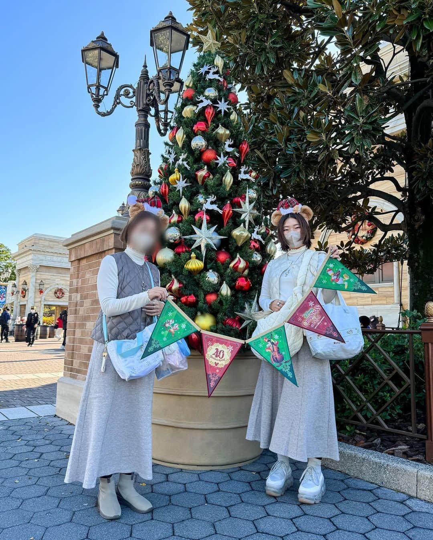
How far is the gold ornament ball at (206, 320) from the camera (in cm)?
359.2
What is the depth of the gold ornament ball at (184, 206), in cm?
380.9
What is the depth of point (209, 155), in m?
3.975
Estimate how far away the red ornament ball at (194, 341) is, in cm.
358.6
